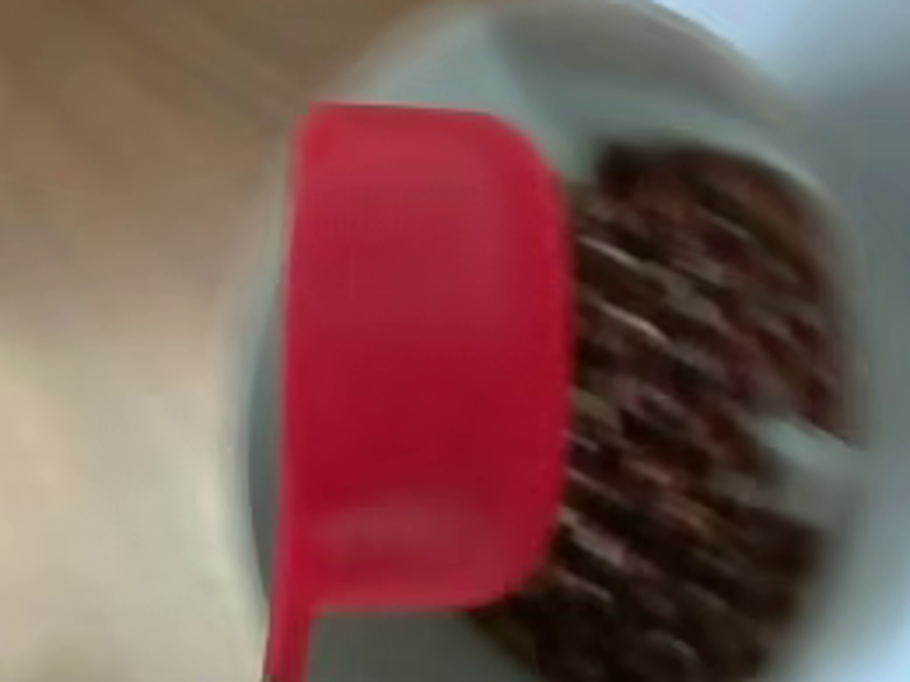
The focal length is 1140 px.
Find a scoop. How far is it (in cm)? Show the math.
Pixel: (428, 250)
Opposite edges: (280, 426), (563, 437)
Size in pixels = √((563 - 280)² + (437 - 426)²) = 283 px
Real size ≈ 2.5 cm
Depth = focal length · real size / size in pixels = 1140 · 2.5 / 283 = 10.1 cm
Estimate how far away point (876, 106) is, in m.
0.16
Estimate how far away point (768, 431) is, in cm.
16.6
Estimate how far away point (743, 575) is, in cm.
16.7
